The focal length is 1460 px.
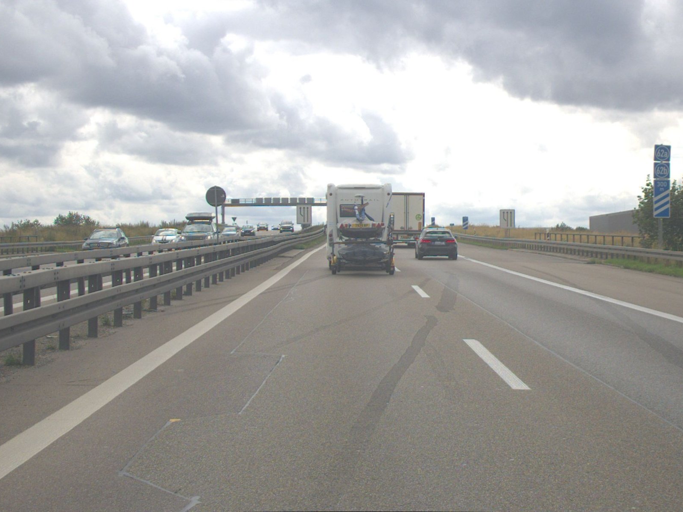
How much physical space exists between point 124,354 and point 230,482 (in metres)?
8.80

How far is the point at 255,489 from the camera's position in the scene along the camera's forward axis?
8417 millimetres

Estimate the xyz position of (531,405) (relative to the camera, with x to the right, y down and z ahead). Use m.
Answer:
(1.60, 1.26, 12.31)

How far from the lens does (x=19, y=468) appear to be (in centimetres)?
911

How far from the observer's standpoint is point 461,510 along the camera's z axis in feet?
25.6

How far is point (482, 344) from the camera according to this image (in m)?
18.4

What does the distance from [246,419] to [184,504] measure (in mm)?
3385

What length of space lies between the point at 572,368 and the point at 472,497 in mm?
7762

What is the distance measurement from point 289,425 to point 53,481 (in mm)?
2645

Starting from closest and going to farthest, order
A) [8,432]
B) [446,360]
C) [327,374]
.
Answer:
[8,432] < [327,374] < [446,360]

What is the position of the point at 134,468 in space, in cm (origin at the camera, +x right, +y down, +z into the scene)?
(-128, 130, 904)

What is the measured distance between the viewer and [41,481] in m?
8.69

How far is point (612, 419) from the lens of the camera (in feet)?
37.8

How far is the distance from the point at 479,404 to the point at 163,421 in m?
2.67

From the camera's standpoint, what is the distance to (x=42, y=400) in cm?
1271

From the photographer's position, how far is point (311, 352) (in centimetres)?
1738

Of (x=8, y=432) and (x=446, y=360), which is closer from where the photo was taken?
(x=8, y=432)

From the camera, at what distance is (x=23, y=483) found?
8531 millimetres

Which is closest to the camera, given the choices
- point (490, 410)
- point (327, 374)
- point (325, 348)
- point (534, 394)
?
point (490, 410)

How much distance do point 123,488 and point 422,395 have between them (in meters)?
5.13

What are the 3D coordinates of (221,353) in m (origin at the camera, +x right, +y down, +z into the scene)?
(-1.41, 1.13, 17.19)

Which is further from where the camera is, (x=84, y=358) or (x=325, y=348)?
(x=325, y=348)

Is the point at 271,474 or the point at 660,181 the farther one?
the point at 660,181
